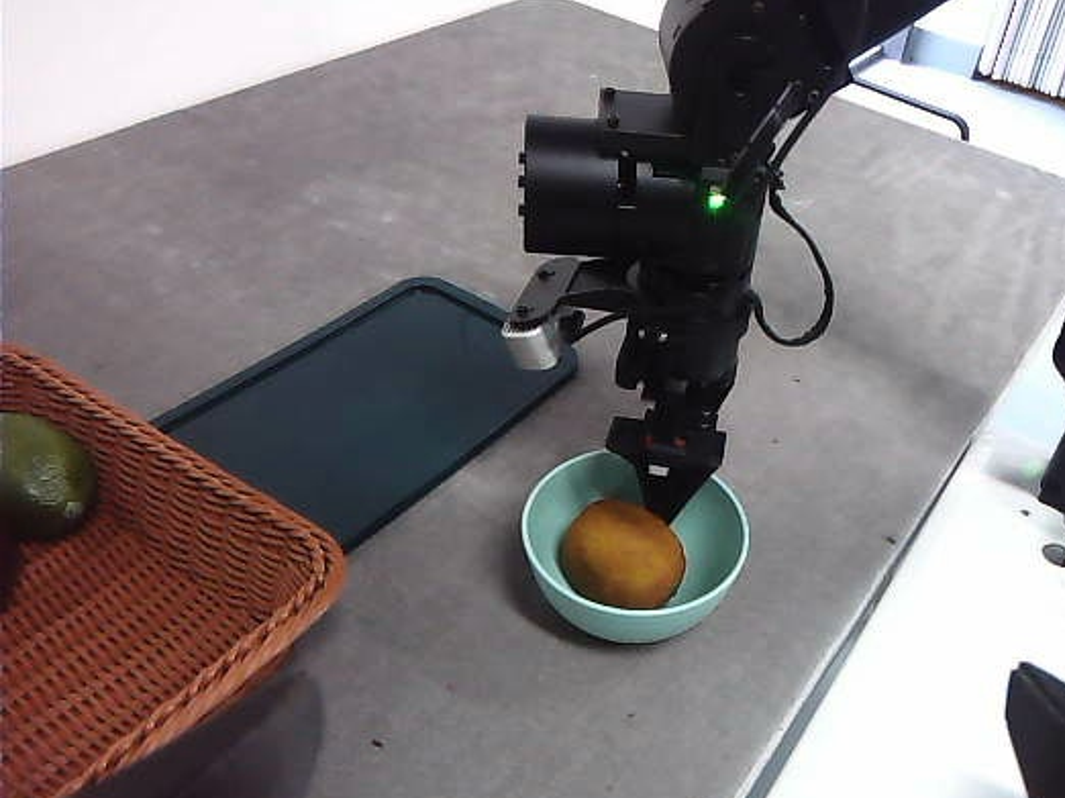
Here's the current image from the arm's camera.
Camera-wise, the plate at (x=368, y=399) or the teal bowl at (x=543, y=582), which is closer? Looks like the teal bowl.
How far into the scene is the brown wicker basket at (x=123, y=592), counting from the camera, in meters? It's roughly 0.47 meters from the lens.
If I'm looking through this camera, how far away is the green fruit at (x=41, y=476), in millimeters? The depth is 465 millimeters.
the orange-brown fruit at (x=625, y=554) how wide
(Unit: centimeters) Just about 7 centimeters.
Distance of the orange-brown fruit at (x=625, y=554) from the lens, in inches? About 19 inches from the camera.
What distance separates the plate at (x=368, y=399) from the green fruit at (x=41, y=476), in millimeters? 193 millimeters
